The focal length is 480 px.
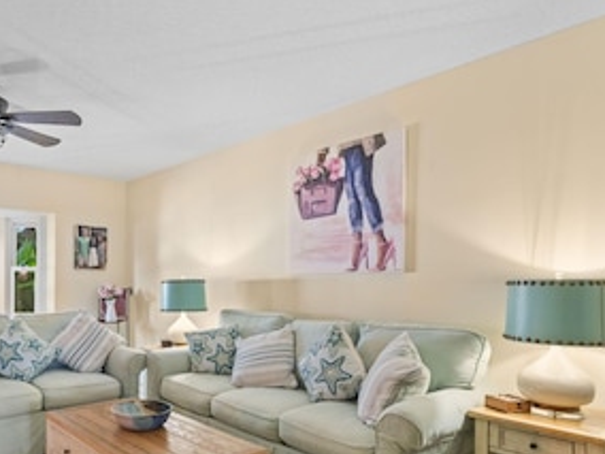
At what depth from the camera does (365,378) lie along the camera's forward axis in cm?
260

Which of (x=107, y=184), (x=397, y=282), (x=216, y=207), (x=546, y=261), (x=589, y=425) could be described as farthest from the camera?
(x=107, y=184)

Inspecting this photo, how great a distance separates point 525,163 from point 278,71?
1381 millimetres

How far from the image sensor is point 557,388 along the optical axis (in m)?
2.30

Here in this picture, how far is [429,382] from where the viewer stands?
8.38 feet

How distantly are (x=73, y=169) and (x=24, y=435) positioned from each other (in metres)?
2.96

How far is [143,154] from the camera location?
4.33 m

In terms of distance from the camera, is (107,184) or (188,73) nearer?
(188,73)

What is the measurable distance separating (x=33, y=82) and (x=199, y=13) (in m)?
1.20

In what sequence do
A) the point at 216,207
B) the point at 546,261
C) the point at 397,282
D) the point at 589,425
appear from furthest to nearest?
the point at 216,207, the point at 397,282, the point at 546,261, the point at 589,425

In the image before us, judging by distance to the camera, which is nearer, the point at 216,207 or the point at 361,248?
the point at 361,248

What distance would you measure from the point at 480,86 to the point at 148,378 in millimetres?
2686

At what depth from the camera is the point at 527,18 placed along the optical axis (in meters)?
2.63

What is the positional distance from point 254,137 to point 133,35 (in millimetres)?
1846

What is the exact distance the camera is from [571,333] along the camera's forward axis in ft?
7.20

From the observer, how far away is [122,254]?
17.4ft

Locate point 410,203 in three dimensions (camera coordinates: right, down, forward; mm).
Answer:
(579, -114, 3226)

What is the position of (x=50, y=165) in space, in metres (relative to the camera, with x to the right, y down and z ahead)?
(-2.59, -0.63, 4.45)

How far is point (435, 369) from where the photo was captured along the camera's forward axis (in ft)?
8.63

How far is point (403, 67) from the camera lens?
3042 mm

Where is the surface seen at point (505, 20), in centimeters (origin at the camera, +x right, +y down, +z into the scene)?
(85, -92, 263)

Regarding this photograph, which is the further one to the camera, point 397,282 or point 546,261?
point 397,282

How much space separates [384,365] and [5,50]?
8.18ft
